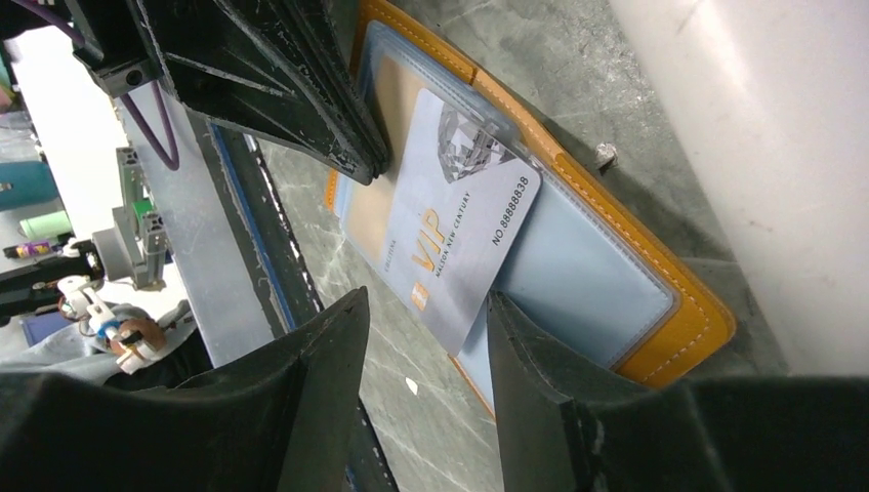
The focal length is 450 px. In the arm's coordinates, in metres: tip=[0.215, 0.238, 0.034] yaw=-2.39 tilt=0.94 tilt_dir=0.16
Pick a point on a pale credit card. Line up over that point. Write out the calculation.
Pale credit card: pixel (465, 185)
Spot straight below the gripper: (456, 286)
Gap right in the picture ≈ 0.004 m
Gap up in the picture ≈ 0.038 m
Picture right, in the arm's axes = (cos(yaw), sin(yaw)) = (cos(-2.39), sin(-2.39)) = (-0.731, -0.683)
Picture up, in the arm's axes = (-sin(yaw), cos(yaw)) = (0.683, -0.731)
Move = gap right * picture right + gap up * picture up = 0.004 * (-0.731, -0.683) + 0.038 * (0.683, -0.731) = (0.023, -0.031) m
Target = tip + move = (0.215, 0.238) + (0.023, -0.031) = (0.238, 0.207) m
Distance to move = sqrt(0.023^2 + (-0.031)^2) = 0.039 m
Lined up before moving (within 0.02 m)? 0.039 >= 0.02, so no
